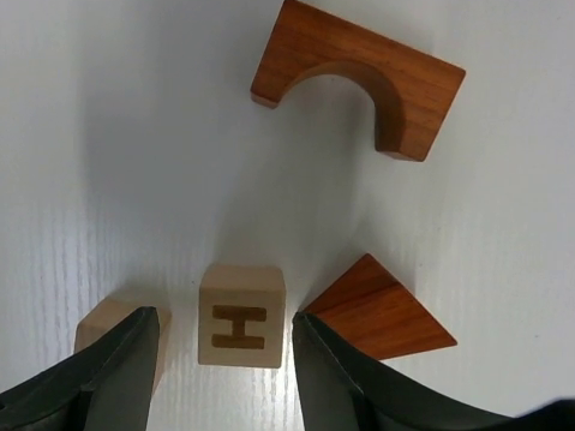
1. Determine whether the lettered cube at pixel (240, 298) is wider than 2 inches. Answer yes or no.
no
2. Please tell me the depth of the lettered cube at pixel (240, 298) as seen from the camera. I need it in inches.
6.3 inches
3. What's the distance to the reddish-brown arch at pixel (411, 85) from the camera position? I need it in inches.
5.6 inches
